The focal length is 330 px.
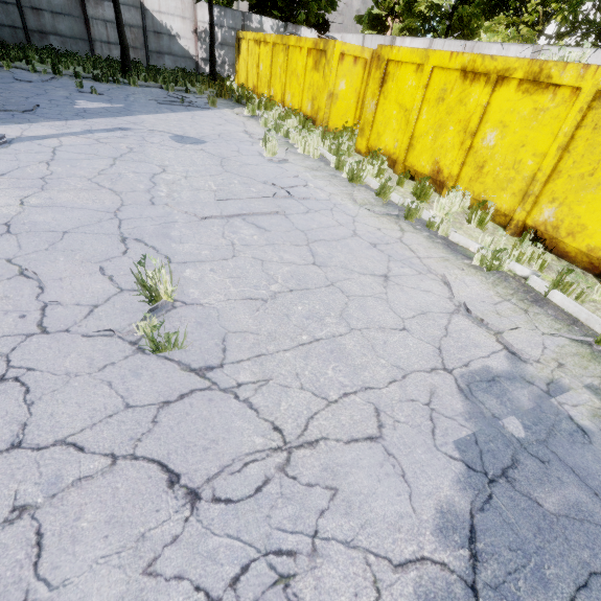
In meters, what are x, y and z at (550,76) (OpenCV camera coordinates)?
(4.06, -3.62, 5.44)

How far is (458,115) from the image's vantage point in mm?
7108

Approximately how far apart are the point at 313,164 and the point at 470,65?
3731mm

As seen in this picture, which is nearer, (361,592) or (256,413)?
(361,592)

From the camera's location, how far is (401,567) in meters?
1.69

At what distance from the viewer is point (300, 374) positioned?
106 inches

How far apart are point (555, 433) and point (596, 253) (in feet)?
13.4

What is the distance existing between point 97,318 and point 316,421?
2054 mm

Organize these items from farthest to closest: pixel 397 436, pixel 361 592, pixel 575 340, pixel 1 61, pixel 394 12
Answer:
1. pixel 394 12
2. pixel 1 61
3. pixel 575 340
4. pixel 397 436
5. pixel 361 592

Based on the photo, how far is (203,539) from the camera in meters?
1.69

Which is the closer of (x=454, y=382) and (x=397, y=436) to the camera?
(x=397, y=436)

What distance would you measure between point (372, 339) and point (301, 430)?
1.26 metres

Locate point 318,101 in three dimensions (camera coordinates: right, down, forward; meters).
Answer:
(0.66, -7.05, 12.19)

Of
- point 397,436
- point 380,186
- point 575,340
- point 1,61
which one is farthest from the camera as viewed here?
point 1,61

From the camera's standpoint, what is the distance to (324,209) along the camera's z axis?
593 centimetres

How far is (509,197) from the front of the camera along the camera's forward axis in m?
6.29

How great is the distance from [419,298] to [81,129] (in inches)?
326

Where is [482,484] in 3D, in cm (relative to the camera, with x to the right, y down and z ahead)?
(121, 122, 213)

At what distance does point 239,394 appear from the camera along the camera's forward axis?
2.46 meters

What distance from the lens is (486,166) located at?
262 inches

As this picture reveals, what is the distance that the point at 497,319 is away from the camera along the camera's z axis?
3705mm

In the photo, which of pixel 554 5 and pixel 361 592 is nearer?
pixel 361 592

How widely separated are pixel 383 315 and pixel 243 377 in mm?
1702
